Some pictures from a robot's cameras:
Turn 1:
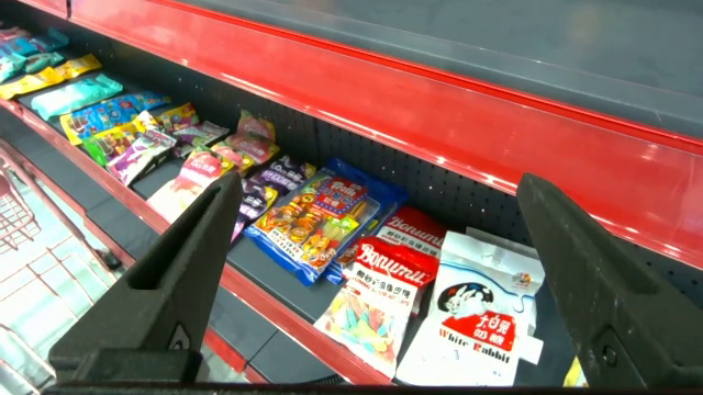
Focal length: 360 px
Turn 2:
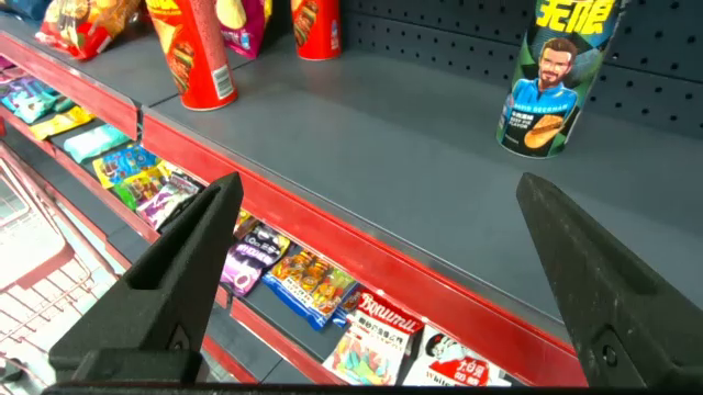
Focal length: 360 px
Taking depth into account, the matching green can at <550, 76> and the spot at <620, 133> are 0.151m apart.
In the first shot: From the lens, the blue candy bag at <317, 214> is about 0.627m away.
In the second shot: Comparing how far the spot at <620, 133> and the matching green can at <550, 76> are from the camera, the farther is the spot at <620, 133>.
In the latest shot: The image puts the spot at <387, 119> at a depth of 0.403m.
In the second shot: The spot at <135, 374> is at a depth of 0.061m.
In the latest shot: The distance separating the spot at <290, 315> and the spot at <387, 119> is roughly 0.441m.
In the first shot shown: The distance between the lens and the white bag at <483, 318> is 0.474m.
